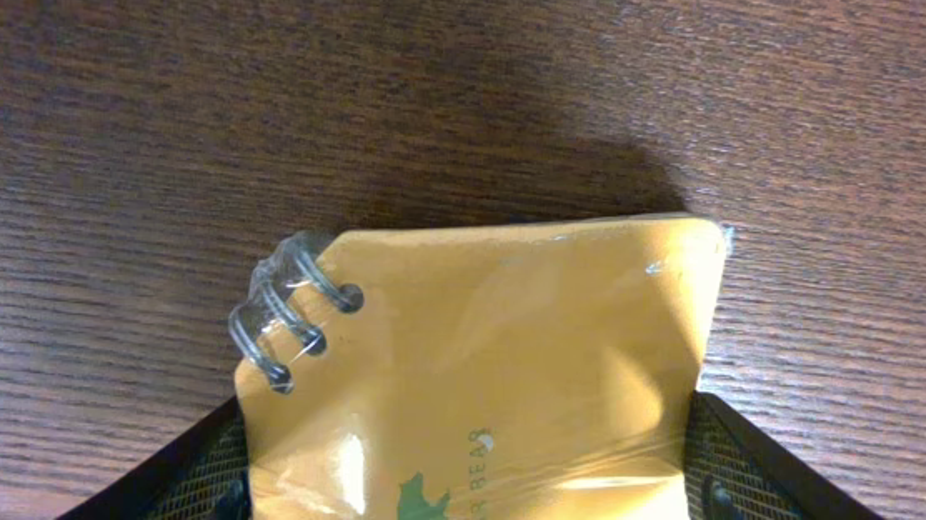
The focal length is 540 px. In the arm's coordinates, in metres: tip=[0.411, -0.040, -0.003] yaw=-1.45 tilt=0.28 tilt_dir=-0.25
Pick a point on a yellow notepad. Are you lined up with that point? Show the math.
Yellow notepad: at (488, 404)
Spot straight below the gripper: (477, 416)
Gap right in the picture ≈ 0.001 m
Gap up in the picture ≈ 0.007 m
Picture right, in the arm's axes = (cos(yaw), sin(yaw)) = (cos(-1.45), sin(-1.45)) = (0.121, -0.993)
Picture up, in the arm's axes = (-sin(yaw), cos(yaw)) = (0.993, 0.121)
Move = gap right · picture right + gap up · picture up = 0.001 · (0.121, -0.993) + 0.007 · (0.993, 0.121) = (0.007, 0.000) m
Target = tip + move = (0.411, -0.040) + (0.007, 0.000) = (0.418, -0.040) m
Distance to move = √(0.007² + 0.000²) = 0.007 m
Lined up (within 0.02 m)? 0.007 < 0.02, so yes
